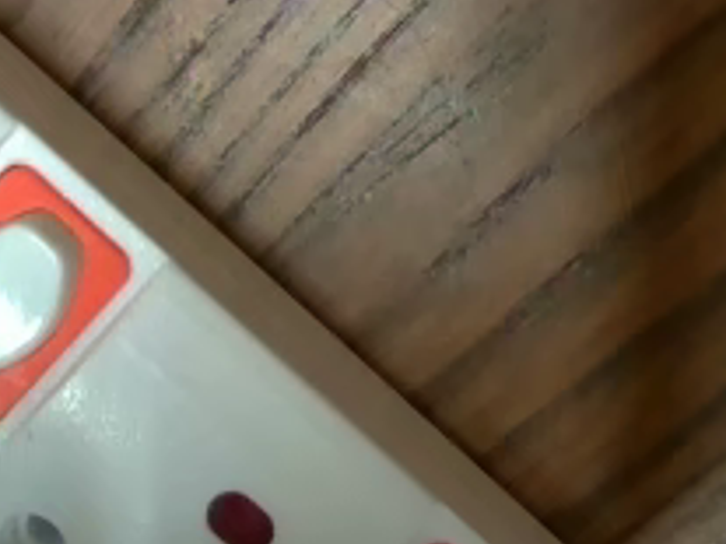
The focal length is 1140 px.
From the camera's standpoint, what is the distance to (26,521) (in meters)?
0.11

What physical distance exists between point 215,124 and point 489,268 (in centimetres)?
3.3

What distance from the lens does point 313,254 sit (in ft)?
0.41

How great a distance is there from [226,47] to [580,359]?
50mm

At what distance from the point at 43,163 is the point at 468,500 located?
0.05 m

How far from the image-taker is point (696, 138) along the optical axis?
118 mm

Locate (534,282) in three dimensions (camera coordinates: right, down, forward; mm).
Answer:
(18, 1, 123)

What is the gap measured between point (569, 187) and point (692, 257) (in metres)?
0.01

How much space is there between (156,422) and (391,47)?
4.5 centimetres

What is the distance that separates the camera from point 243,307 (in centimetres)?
11.3

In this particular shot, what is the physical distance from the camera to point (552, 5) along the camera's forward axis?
117mm

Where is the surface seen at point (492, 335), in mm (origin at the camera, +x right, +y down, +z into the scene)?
(14, 7, 125)

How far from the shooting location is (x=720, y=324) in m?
0.12

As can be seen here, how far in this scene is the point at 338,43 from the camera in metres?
0.12

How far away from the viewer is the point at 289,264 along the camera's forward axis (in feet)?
0.41

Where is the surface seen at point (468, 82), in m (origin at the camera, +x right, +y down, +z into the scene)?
(0.010, -0.019, 0.120)

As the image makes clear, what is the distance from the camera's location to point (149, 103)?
0.12 m
